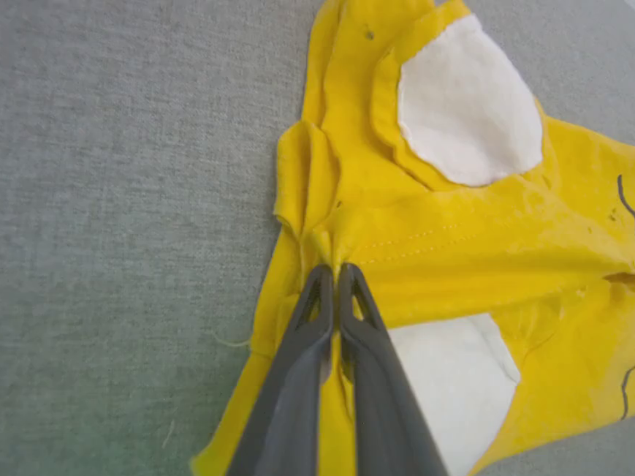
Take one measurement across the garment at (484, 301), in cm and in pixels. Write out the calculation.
Actual span ≈ 15.8 cm
Edge pixels: (484, 33), (484, 465)
Span in the image = 465 − 33 = 432 px
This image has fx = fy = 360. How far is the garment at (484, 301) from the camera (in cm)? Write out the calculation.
Depth = focal length × actual span ÷ span in the image = 360 × 15.8 ÷ 432 = 13.2 cm
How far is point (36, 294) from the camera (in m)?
0.090
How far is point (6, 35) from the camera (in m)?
0.096
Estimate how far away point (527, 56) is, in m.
0.201
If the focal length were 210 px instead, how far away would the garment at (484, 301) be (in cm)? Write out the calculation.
Depth = focal length × actual span ÷ span in the image = 210 × 15.8 ÷ 432 = 7.7 cm
